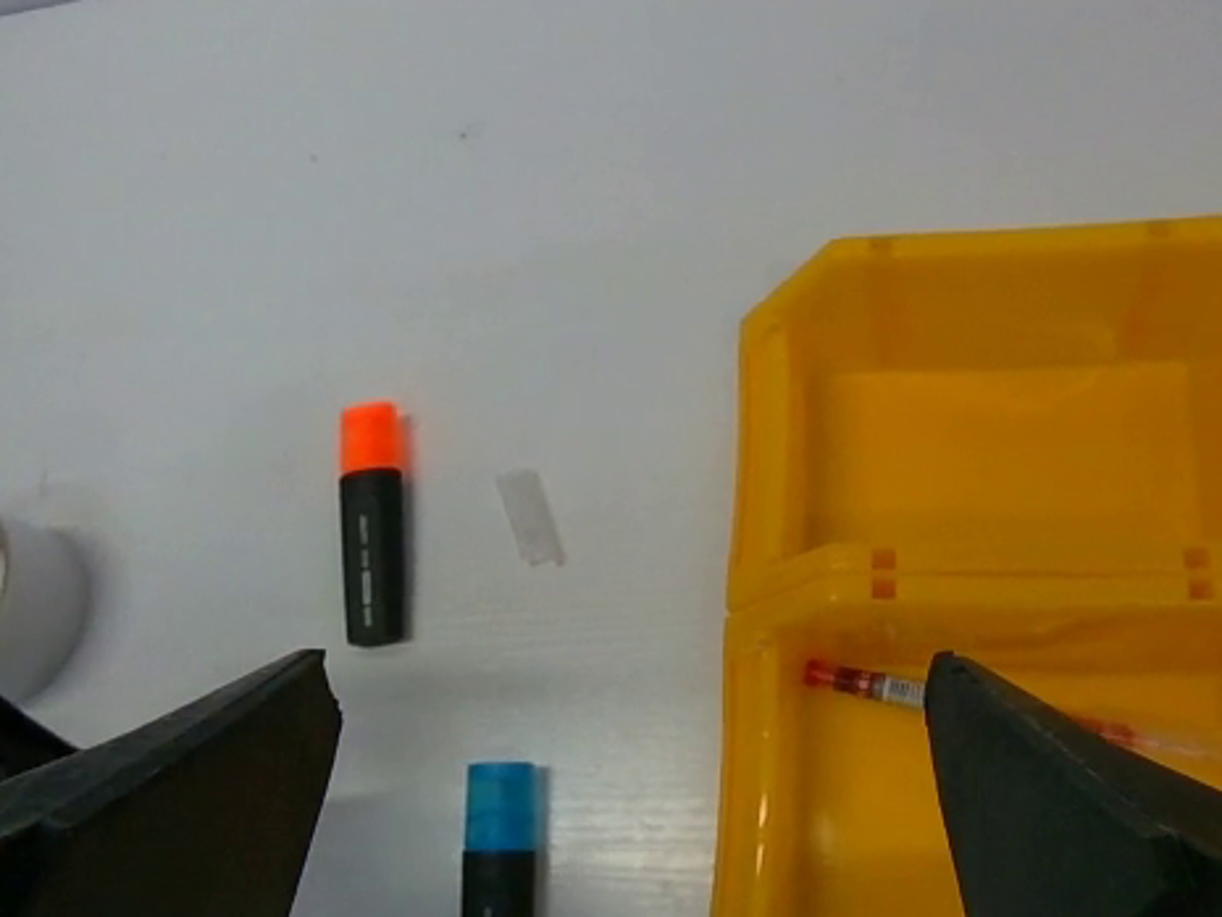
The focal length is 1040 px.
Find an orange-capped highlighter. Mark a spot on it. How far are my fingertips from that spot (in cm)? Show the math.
Where the fingertips would meet: pixel (625, 679), depth ≈ 14.9 cm
Orange-capped highlighter: pixel (371, 434), depth ≈ 43.9 cm
Ahead = object depth - fingertip depth = 43.9 - 14.9 = 29.0 cm
Right of the fingertips ≈ -11.9 cm
Down from the fingertips ≈ -6.7 cm
Total distance = sqrt(ahead^2 + right^2 + down^2) = sqrt(29.0^2 + (-11.9)^2 + (-6.7)^2) = 32.1 cm
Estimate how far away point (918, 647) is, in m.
0.346
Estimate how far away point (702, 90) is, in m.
0.481
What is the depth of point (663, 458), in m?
0.423
